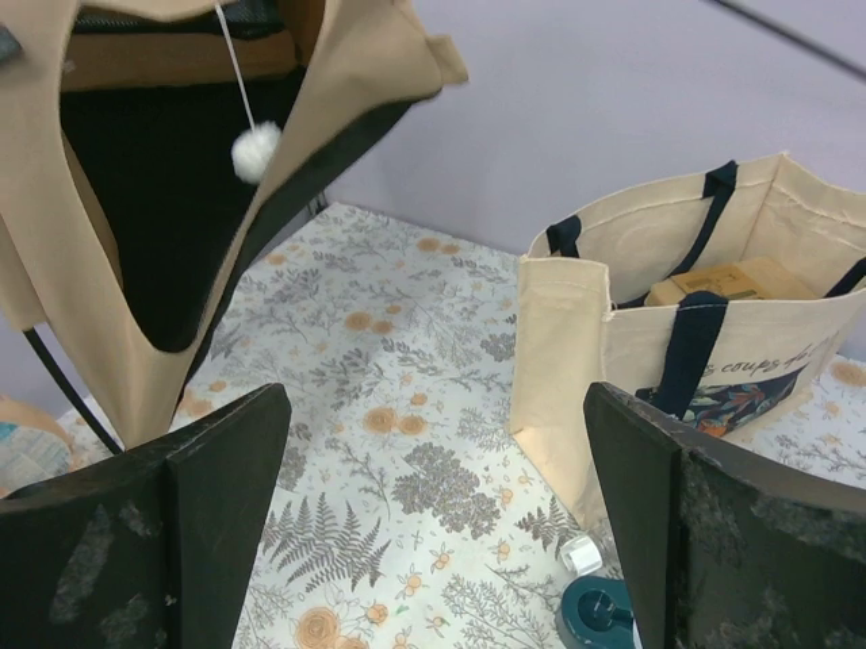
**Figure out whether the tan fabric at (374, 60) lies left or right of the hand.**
Left

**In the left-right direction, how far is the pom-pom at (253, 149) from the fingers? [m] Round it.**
Left: 0.12 metres

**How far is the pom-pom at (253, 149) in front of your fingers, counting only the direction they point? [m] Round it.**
0.24 metres

